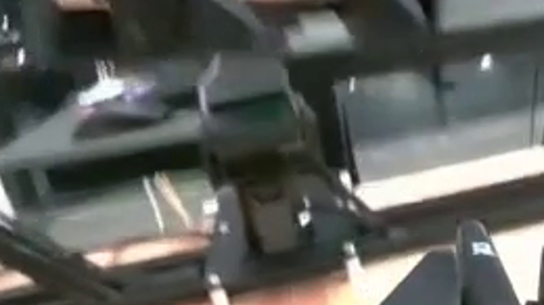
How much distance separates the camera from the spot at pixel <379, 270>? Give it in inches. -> 21.3
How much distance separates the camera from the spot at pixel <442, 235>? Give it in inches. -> 21.8
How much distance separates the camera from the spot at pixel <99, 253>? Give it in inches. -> 28.2
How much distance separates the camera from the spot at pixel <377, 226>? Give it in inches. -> 22.4
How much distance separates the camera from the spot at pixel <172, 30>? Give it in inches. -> 11.3
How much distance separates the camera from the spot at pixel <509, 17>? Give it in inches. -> 32.3
